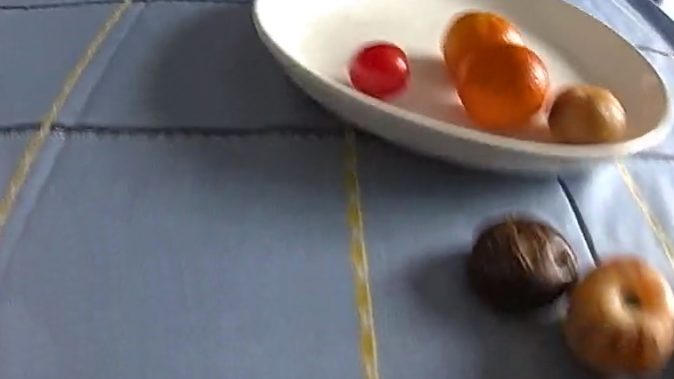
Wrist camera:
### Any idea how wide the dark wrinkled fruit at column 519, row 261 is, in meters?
0.038 metres

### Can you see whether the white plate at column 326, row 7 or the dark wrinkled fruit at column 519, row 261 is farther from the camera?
The white plate

